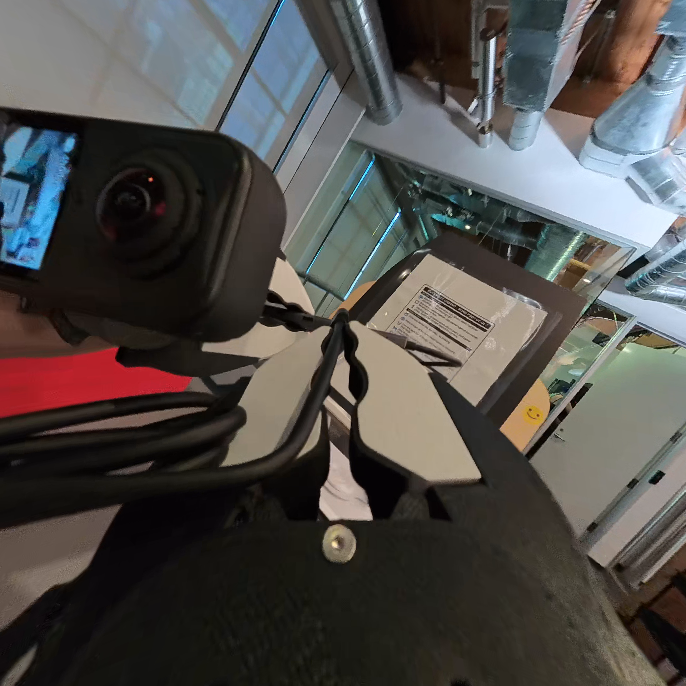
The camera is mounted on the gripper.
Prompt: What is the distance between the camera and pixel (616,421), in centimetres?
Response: 336.5 cm

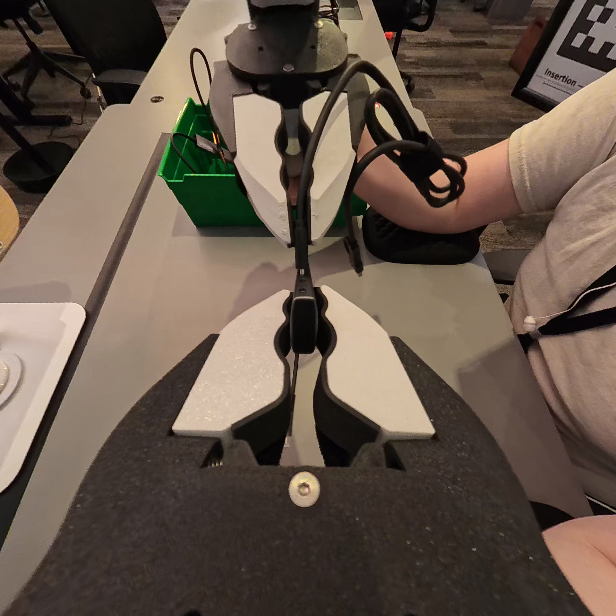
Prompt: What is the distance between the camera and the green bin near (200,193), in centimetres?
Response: 37.3 cm

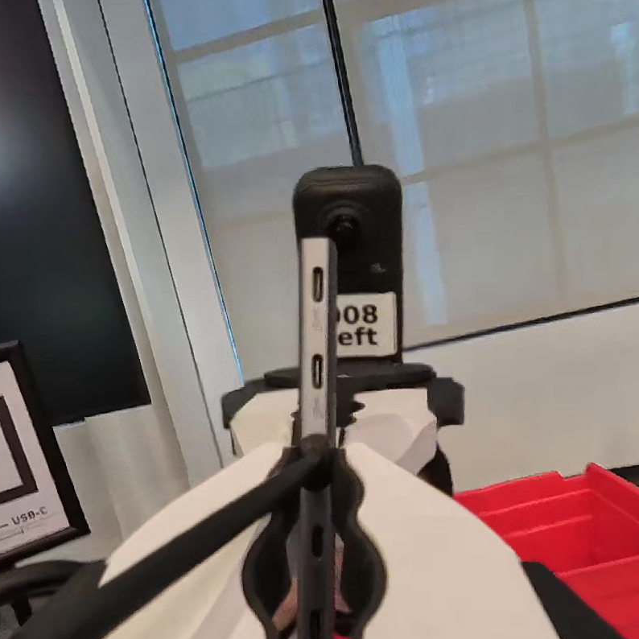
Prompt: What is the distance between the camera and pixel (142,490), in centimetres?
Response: 277.2 cm

